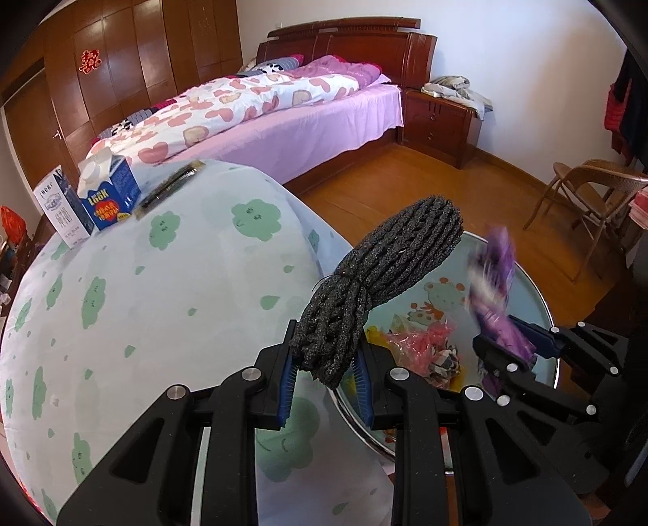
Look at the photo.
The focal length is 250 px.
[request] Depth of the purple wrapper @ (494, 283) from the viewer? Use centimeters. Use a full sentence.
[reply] Along the camera's viewing axis, the purple wrapper @ (494, 283) is 13.3 cm out.
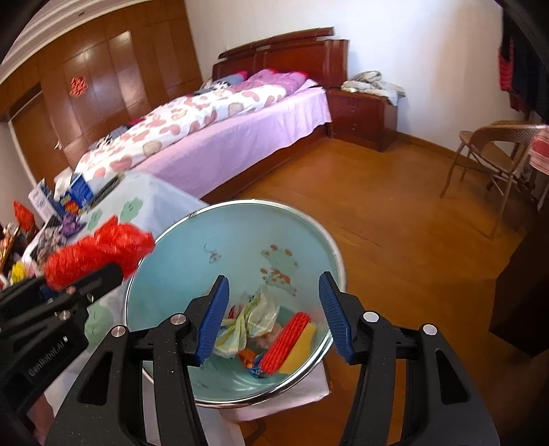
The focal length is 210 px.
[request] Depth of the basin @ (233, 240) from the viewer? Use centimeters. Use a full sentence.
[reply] Along the camera's viewing axis, the basin @ (233, 240) is 29.0 cm out.
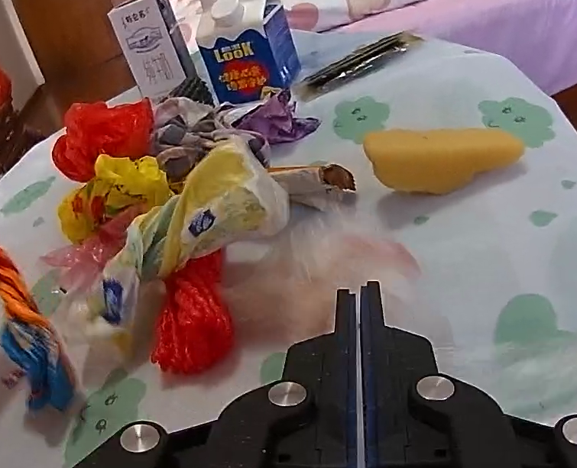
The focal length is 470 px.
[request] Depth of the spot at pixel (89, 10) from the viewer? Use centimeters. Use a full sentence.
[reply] Along the camera's viewing axis, the spot at pixel (89, 10) is 327.5 cm out.
